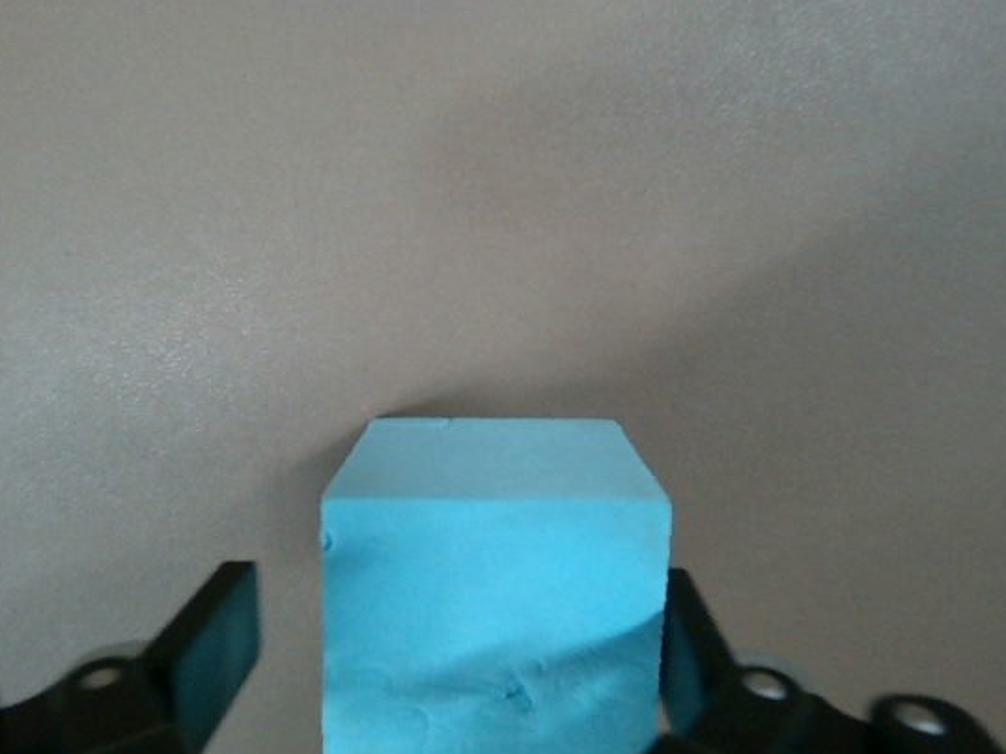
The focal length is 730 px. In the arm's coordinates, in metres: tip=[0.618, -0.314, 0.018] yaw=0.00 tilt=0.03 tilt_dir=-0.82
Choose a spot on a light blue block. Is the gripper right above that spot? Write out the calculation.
Light blue block: at (497, 549)
Going straight down, the gripper lands at: (455, 608)
Gap right in the image ≈ 0.010 m
Gap up in the image ≈ 0.029 m
Image right, in the arm's axes = (cos(yaw), sin(yaw)) = (cos(0.00), sin(0.00)) = (1.000, 0.000)
Image up, in the arm's axes = (-sin(yaw), cos(yaw)) = (0.000, 1.000)
Move = gap right × image right + gap up × image up = 0.010 × (1.000, 0.000) + 0.029 × (0.000, 1.000) = (0.010, 0.029) m
Target = tip + move = (0.618, -0.314) + (0.010, 0.029) = (0.628, -0.285) m
Distance to move = √(0.010² + 0.029²) = 0.031 m
Lined up (within 0.02 m)? 0.031 ≥ 0.02, so no
